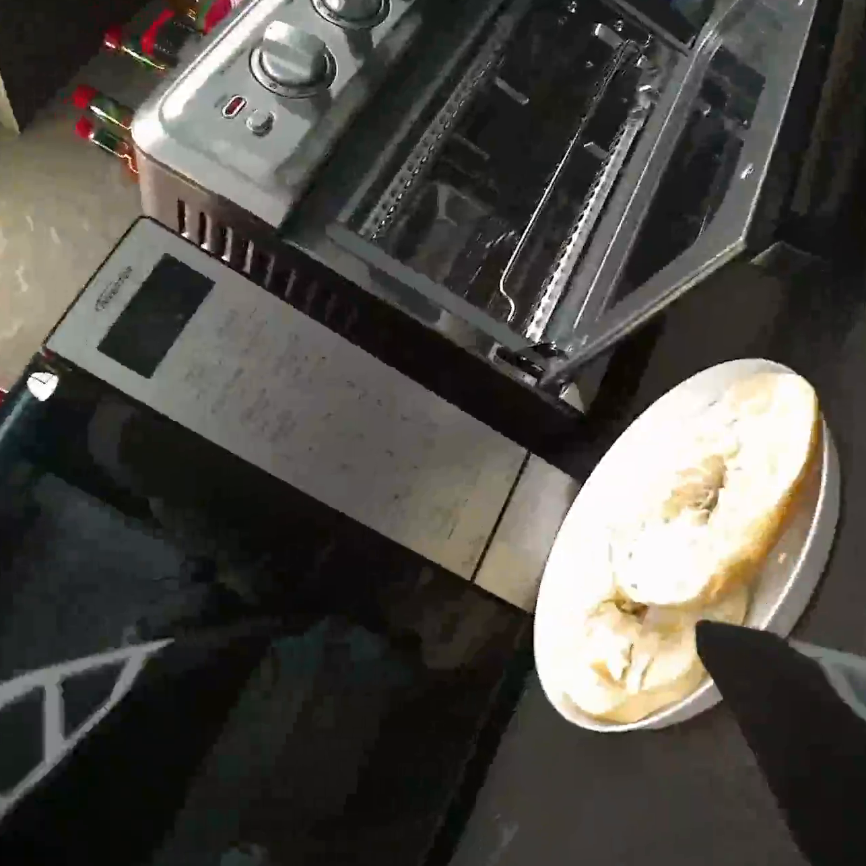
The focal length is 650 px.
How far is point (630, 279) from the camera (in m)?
0.437
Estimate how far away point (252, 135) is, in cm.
35.4
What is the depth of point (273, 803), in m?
0.303
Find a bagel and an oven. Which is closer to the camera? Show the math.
Bagel: pixel (705, 526), depth: about 24.1 cm
Oven: pixel (454, 137), depth: about 44.2 cm
Compare the depths: 24.1 < 44.2
Answer: bagel
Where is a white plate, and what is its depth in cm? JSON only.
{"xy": [788, 577], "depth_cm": 22.0}
